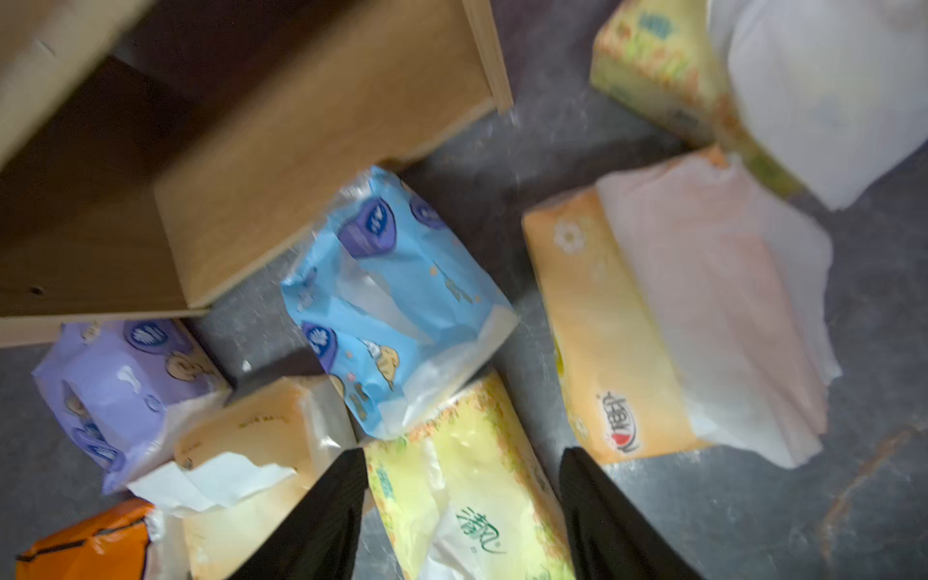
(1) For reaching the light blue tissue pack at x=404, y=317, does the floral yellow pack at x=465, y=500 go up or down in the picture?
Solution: Up
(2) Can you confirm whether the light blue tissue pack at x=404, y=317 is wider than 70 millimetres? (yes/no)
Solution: Yes
